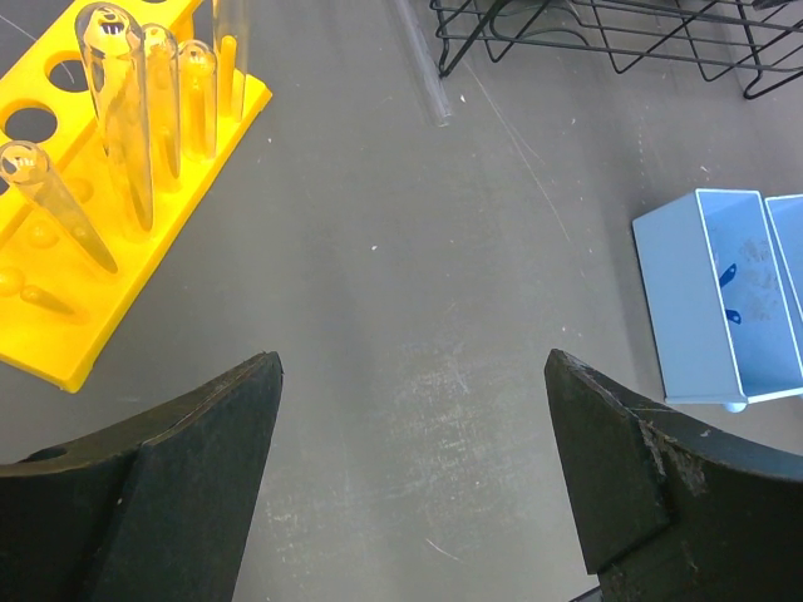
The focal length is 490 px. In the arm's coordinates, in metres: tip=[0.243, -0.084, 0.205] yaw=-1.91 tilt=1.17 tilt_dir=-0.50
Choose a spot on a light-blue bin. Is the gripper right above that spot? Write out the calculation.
Light-blue bin: at (718, 360)
Where the gripper would land: (318, 404)
Offset right in the image: about 0.294 m
Offset up in the image: about 0.034 m
Image right, in the arm's axes = (cos(yaw), sin(yaw)) = (cos(-1.91), sin(-1.91)) = (-0.333, -0.943)
Image up, in the arm's axes = (-sin(yaw), cos(yaw)) = (0.943, -0.333)
Move = offset right * image right + offset up * image up = 0.294 * (-0.333, -0.943) + 0.034 * (0.943, -0.333) = (-0.066, -0.289) m
New position = tip + move = (0.243, -0.084) + (-0.066, -0.289) = (0.177, -0.373) m
Length of the move = sqrt((-0.066)^2 + (-0.289)^2) = 0.296 m
Lined up (within 0.02 m)? 0.296 >= 0.02, so no
